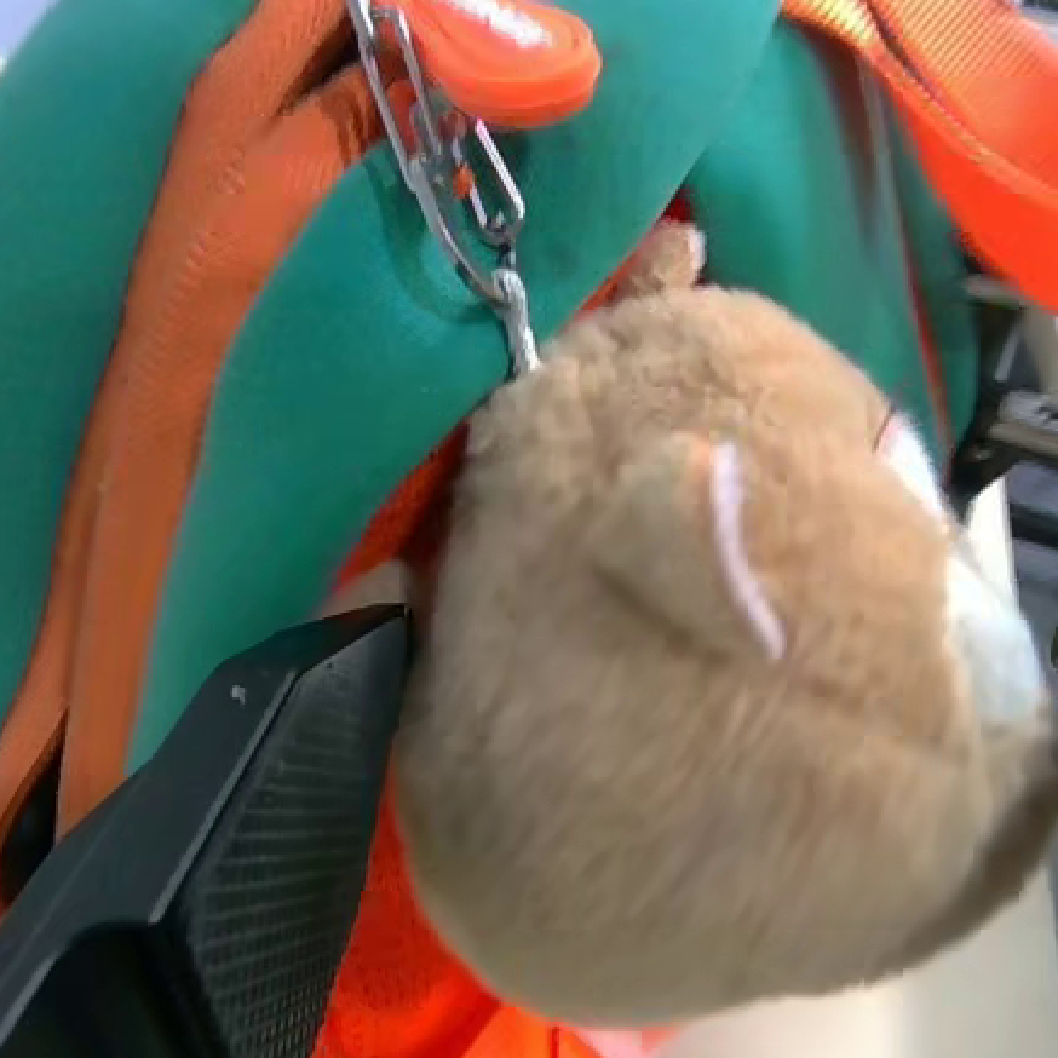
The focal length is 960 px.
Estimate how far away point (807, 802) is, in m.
0.079
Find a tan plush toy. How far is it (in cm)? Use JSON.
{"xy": [732, 751], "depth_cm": 8.0}
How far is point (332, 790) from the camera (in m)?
0.076
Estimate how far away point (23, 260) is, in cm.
8.9
